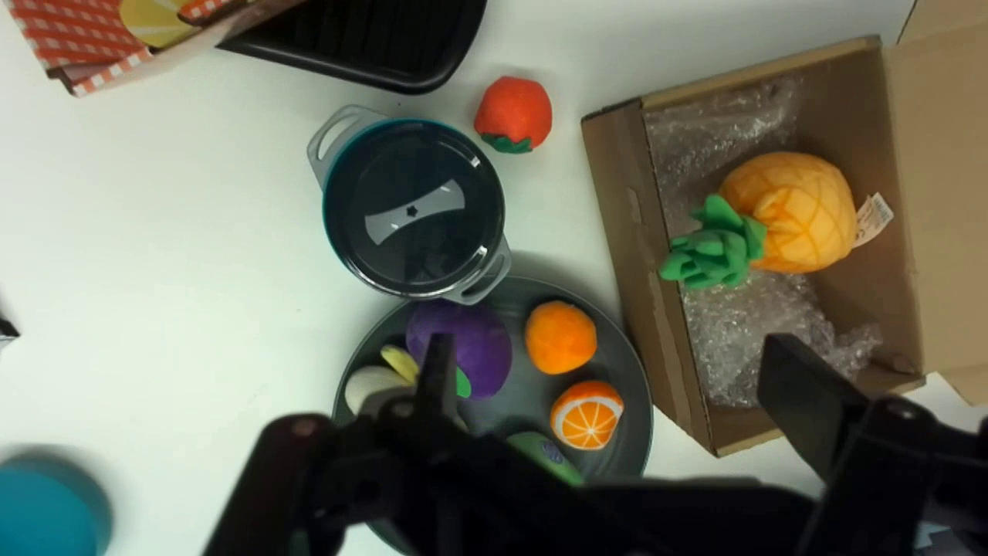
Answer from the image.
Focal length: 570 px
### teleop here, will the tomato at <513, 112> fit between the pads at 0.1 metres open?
Yes

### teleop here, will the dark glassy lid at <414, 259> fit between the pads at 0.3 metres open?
Yes

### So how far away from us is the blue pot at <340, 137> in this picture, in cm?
35.3

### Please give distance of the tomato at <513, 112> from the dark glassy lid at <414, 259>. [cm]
12.6

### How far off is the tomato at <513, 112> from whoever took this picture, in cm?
39.2

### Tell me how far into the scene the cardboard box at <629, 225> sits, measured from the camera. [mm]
392

